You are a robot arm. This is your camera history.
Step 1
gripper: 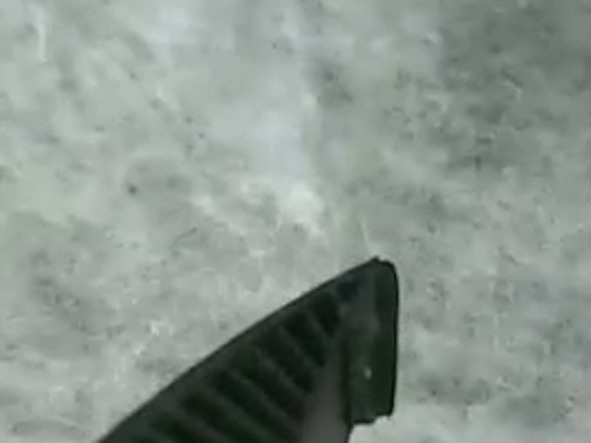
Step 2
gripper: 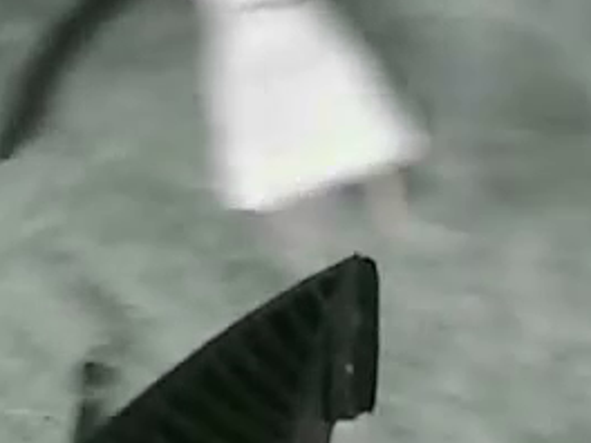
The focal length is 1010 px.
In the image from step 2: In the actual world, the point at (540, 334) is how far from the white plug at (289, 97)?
5.9 cm
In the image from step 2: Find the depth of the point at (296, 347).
11.5 cm
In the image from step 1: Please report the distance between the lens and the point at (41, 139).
14.7 cm
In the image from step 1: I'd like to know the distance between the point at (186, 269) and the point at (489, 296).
4.4 cm
